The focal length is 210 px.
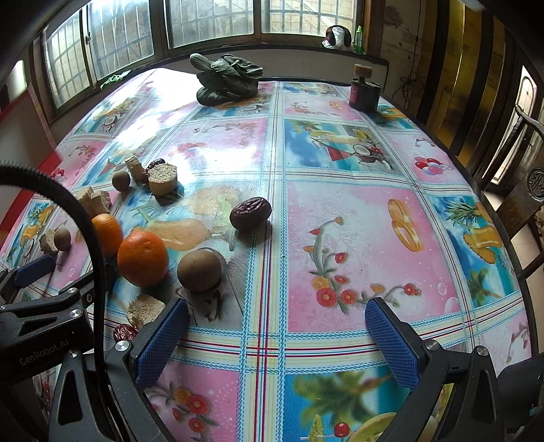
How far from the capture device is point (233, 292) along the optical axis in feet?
0.393

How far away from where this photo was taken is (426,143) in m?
0.235

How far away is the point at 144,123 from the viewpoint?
29.7 centimetres

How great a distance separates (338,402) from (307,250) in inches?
3.77

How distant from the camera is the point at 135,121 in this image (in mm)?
298

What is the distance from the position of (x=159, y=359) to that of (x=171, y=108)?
0.446 meters

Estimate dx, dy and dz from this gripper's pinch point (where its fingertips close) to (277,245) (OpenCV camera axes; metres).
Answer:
(0.002, -0.034, 0.010)

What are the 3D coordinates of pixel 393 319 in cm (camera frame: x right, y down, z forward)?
(5.6, 3.7, 8.3)

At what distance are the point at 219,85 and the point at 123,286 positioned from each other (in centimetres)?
37.8

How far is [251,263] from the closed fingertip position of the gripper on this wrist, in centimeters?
2.7

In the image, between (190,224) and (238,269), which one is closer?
(238,269)

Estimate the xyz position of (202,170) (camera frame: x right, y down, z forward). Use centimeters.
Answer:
(-7.0, -7.0, 19.0)

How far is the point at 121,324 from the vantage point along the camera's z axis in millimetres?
92

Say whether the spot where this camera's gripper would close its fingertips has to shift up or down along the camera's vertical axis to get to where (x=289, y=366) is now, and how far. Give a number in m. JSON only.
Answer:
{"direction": "down", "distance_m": 0.028}

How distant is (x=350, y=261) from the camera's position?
13.1 centimetres

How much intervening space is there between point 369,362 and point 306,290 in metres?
0.058

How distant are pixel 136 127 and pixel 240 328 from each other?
399 mm

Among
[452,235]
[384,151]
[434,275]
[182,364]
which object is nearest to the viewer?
[182,364]

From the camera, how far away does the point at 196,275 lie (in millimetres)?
109

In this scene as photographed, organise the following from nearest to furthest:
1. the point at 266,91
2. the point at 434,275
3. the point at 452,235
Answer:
the point at 434,275 → the point at 452,235 → the point at 266,91

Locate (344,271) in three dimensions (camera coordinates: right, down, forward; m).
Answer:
(0.045, 0.019, 0.127)

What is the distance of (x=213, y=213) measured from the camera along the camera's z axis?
6.19 inches

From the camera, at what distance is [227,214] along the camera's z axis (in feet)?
0.513

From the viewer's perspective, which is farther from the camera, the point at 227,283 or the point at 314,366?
the point at 227,283

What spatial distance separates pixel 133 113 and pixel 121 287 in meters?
0.392

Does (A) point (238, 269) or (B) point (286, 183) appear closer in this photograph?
(A) point (238, 269)

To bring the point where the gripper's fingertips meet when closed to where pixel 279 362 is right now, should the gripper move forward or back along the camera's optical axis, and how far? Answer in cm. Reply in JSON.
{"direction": "back", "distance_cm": 3.3}
